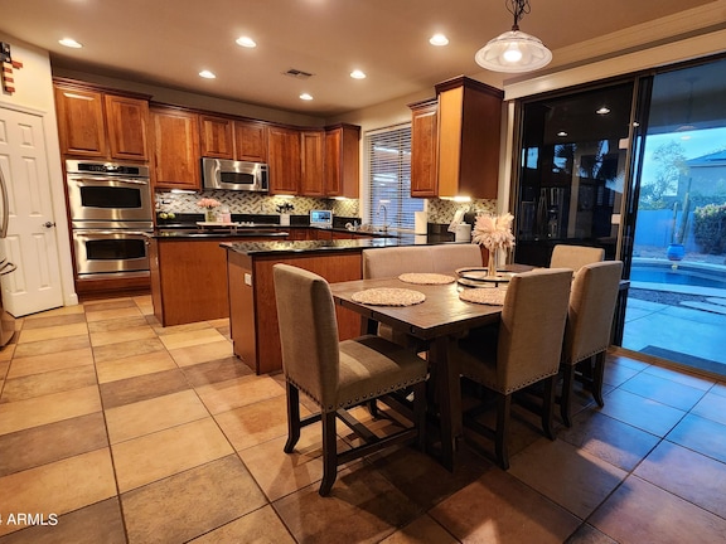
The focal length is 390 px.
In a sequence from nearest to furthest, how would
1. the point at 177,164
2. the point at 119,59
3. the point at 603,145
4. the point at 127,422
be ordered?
the point at 127,422 → the point at 603,145 → the point at 119,59 → the point at 177,164

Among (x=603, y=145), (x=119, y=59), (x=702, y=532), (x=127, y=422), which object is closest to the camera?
(x=702, y=532)

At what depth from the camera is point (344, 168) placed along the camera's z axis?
19.6 feet

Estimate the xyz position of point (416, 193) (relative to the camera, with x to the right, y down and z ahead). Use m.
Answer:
(0.62, -0.90, 4.43)

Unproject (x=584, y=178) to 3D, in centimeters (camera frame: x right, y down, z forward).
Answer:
(204, -87, 353)

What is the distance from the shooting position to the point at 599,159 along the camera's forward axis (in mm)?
3396

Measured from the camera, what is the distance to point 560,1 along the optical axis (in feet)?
8.75

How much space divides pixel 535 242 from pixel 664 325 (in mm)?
1486

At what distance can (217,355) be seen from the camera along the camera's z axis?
3.14 metres

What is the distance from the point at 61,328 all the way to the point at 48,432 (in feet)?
6.81

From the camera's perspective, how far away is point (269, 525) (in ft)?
4.81

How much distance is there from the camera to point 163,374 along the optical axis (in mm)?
2787

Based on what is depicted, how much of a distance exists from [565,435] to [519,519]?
74 cm

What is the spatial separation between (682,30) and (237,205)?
5422mm

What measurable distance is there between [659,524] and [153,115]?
5.92 m

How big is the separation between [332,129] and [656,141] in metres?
4.24

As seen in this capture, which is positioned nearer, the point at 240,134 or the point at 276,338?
the point at 276,338

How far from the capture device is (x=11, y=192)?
3.90 meters

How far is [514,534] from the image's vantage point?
1.42 meters

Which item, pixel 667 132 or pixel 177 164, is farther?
pixel 177 164

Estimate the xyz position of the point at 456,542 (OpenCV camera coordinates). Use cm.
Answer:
(34, 98, 140)

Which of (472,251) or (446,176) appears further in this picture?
(446,176)

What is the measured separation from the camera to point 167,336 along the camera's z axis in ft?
11.6
